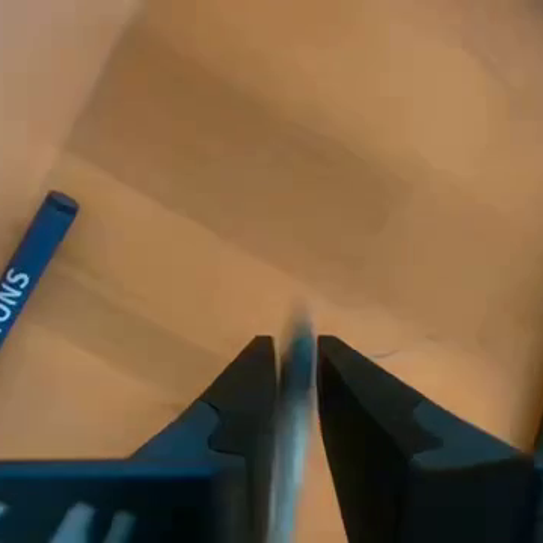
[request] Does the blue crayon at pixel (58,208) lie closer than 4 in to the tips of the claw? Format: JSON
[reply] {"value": true}
